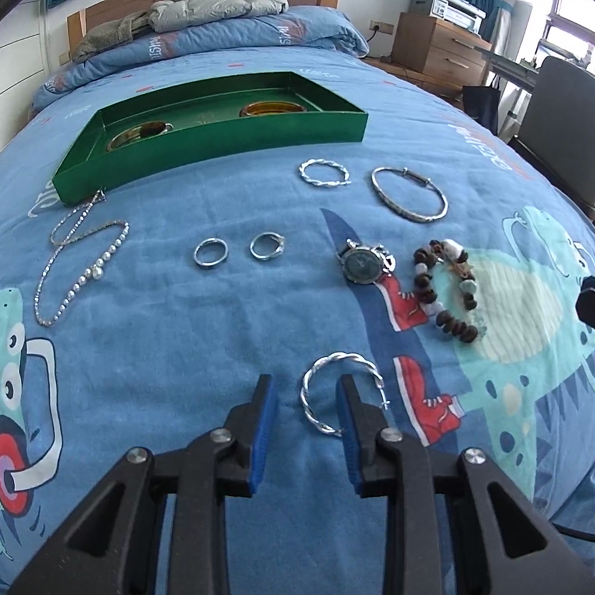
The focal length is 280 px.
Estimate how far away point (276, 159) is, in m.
0.21
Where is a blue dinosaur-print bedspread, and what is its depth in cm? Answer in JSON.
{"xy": [148, 360], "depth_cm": 12.5}
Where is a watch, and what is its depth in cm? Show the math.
Pixel: (365, 265)
Edge pixels: (362, 284), (368, 247)
Size in pixels = √((368 − 362)² + (284 − 247)²) = 37 px
Actual size ≈ 2.1 cm
Distance from the camera = focal length × actual size / size in pixels = 280 × 2.1 / 37 = 15.9 cm
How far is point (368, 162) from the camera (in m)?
0.23
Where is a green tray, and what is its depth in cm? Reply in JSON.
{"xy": [202, 110], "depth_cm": 27.6}
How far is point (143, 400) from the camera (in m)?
0.12
